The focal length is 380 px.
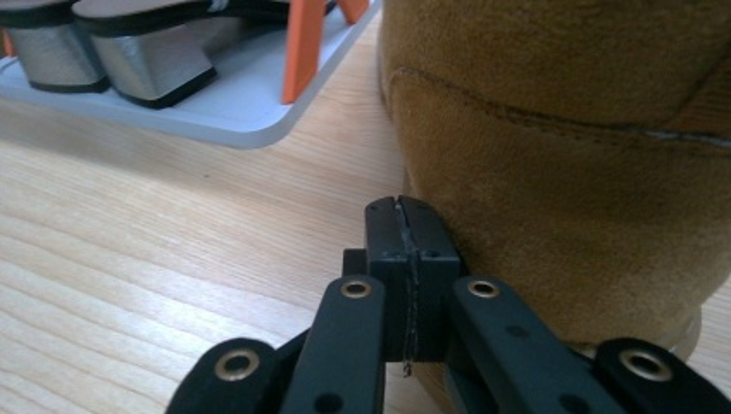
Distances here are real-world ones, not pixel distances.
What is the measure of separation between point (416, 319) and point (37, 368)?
153 mm

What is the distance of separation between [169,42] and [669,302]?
25.5 centimetres

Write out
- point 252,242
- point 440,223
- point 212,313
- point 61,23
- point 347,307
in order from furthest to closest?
1. point 61,23
2. point 252,242
3. point 212,313
4. point 440,223
5. point 347,307

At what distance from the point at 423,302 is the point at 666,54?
0.197 feet

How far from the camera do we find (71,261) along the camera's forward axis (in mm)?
172

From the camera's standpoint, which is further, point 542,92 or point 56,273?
point 56,273

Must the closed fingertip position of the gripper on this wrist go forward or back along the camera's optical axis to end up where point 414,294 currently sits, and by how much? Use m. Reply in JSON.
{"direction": "back", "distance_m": 0.034}

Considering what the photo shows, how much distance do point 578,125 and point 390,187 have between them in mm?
122

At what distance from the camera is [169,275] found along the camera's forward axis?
0.541ft

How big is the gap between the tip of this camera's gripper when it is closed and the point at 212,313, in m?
0.089

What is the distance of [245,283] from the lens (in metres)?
0.160

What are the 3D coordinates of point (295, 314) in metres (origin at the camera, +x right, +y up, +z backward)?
(-0.028, -0.043, -0.150)

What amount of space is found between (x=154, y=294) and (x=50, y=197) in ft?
0.321

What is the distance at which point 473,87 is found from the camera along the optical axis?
83 millimetres

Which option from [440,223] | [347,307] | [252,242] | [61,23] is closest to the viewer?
[347,307]

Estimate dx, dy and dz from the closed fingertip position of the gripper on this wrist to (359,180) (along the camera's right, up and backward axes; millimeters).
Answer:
(-12, 20, -83)

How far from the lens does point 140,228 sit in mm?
182

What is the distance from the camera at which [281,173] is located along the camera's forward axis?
0.202 metres

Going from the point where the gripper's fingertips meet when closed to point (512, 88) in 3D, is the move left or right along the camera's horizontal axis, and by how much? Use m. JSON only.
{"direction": "right", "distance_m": 0.021}

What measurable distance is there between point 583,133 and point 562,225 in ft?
0.079

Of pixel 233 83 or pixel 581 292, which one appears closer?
pixel 581 292

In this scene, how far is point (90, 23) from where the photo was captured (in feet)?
0.642

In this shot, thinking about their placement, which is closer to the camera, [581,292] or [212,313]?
[581,292]

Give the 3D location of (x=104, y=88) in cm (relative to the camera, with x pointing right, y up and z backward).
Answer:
(-17.1, 7.7, -24.4)

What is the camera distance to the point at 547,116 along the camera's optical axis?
75 millimetres

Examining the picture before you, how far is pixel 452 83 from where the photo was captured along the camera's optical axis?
0.087 m

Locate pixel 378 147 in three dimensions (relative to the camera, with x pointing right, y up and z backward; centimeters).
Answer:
(0.8, 3.3, -21.1)
